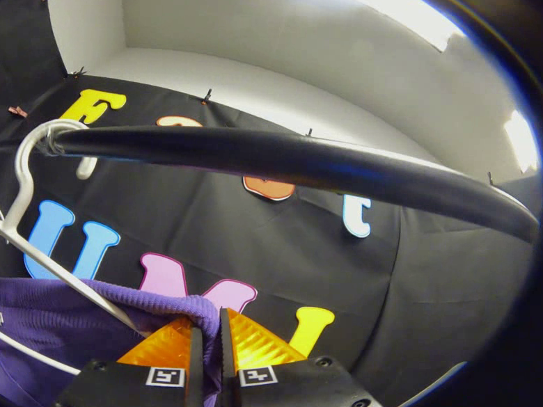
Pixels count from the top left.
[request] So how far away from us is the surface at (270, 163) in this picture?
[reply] approx. 6.8 cm
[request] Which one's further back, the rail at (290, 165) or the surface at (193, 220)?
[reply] the surface at (193, 220)
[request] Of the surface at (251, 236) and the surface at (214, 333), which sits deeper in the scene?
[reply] the surface at (251, 236)
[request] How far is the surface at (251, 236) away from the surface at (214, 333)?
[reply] approx. 54.9 cm
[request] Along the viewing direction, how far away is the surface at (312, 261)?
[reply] approx. 68.7 cm
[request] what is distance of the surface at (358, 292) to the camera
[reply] approx. 70.8 cm
